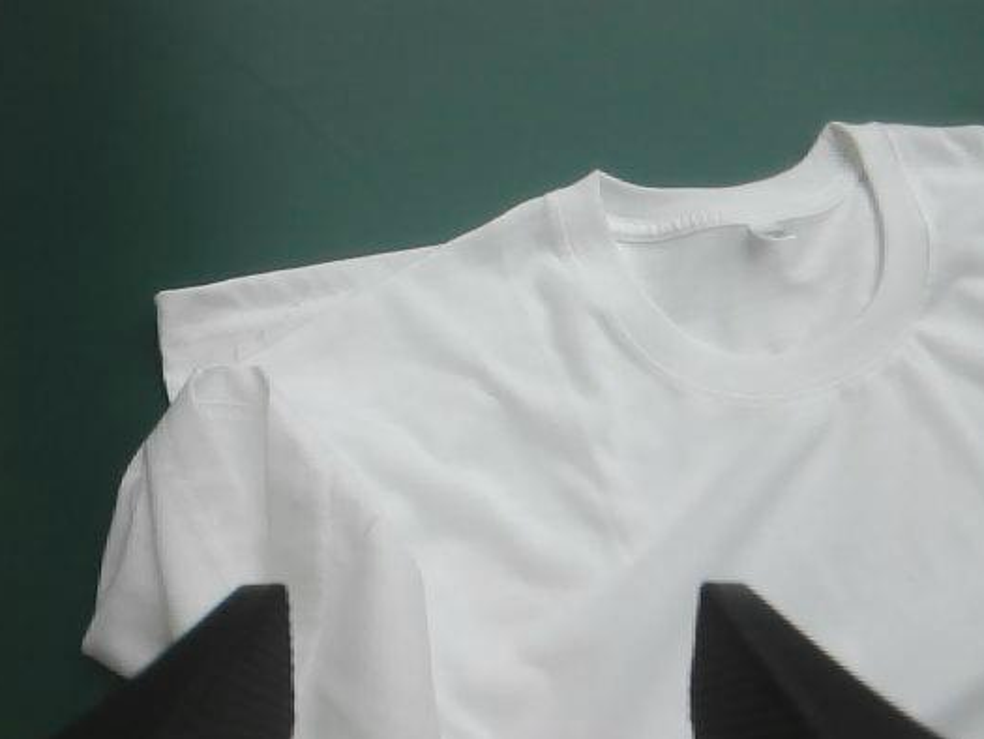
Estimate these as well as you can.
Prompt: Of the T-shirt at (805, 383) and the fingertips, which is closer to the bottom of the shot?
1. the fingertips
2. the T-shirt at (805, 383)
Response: 1.

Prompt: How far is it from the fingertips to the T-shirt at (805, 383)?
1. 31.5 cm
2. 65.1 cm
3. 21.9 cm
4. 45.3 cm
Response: 1.

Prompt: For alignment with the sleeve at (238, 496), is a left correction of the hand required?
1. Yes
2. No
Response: 1.

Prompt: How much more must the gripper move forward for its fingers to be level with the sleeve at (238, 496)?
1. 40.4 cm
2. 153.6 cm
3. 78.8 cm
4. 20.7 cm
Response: 4.

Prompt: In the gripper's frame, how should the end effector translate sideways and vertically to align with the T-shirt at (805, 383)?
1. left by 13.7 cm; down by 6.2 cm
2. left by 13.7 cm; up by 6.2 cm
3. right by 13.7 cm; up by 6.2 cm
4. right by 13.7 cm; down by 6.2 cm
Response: 4.

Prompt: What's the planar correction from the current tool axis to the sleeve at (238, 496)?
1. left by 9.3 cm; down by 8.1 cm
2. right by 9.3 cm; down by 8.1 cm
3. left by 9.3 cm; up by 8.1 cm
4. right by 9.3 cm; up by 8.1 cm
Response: 1.

